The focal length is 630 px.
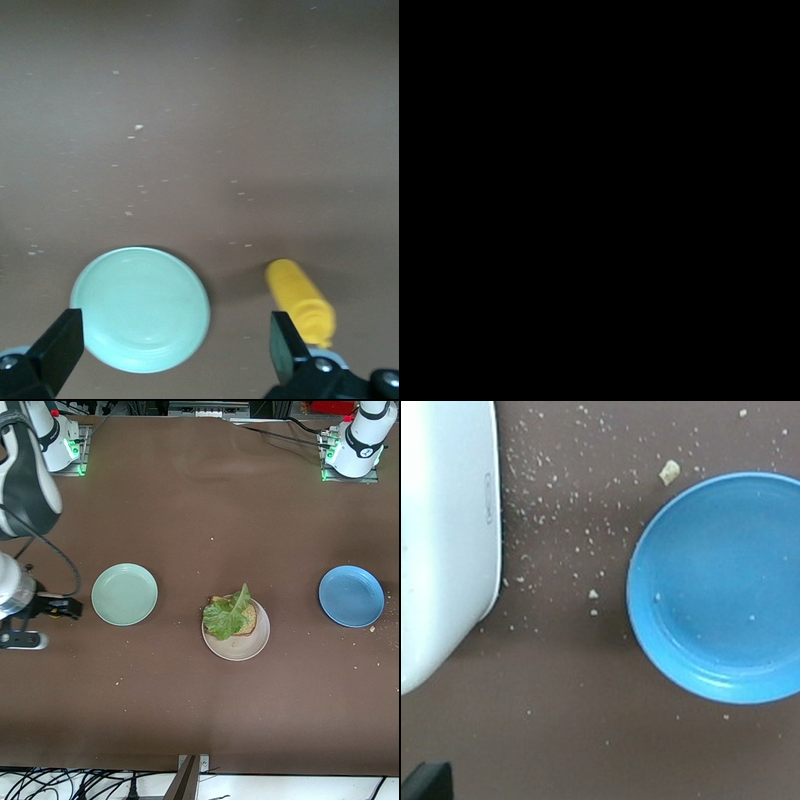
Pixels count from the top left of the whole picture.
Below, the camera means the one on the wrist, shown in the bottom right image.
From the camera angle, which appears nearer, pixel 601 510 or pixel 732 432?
pixel 732 432

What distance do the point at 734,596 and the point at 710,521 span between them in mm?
69

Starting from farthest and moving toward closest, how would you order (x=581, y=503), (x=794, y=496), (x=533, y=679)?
(x=533, y=679), (x=581, y=503), (x=794, y=496)

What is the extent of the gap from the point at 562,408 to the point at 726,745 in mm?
328

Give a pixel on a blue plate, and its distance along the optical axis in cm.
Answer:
(750, 588), 51.7 cm

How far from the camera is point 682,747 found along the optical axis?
0.579 m

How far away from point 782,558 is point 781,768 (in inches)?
7.95

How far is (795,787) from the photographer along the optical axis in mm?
583

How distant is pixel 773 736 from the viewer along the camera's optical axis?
0.568 meters

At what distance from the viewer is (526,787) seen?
0.606m

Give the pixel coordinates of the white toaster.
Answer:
[434,464]

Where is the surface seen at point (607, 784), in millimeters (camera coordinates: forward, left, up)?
(598, -9, -168)

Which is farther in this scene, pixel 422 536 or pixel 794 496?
pixel 794 496

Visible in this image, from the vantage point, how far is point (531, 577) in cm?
53.8

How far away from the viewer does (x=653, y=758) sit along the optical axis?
23.05 inches

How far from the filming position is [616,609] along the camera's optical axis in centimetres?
54.1

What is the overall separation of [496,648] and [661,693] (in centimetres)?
14.9

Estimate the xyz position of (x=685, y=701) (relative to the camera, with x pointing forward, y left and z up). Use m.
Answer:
(0.564, -0.077, -0.089)

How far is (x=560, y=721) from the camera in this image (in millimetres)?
581
